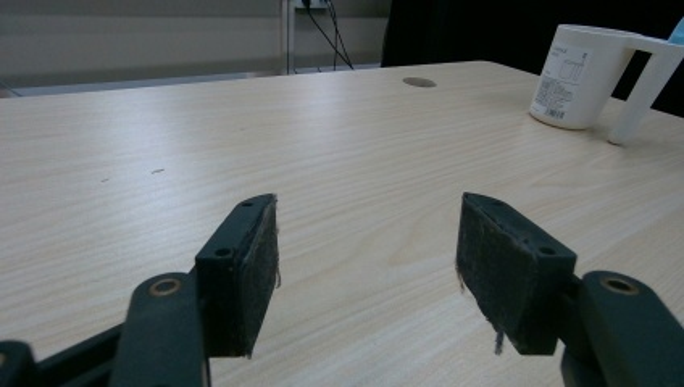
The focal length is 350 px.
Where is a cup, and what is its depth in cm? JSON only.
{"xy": [575, 76], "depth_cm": 35.8}
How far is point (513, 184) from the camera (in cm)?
27.8
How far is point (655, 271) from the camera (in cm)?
20.6
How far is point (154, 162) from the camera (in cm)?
25.5
